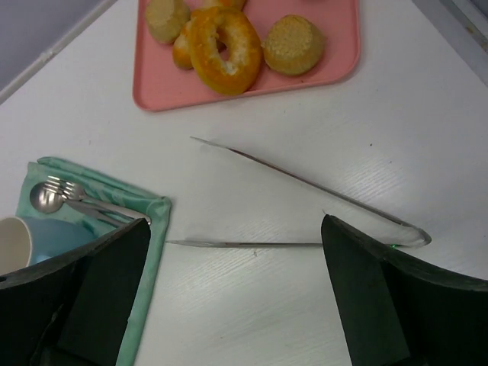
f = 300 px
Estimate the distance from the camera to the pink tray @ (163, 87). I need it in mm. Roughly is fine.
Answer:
422 millimeters
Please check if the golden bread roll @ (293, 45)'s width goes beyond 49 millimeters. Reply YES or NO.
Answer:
YES
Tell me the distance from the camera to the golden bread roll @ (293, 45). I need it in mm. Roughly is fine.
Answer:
319 millimeters
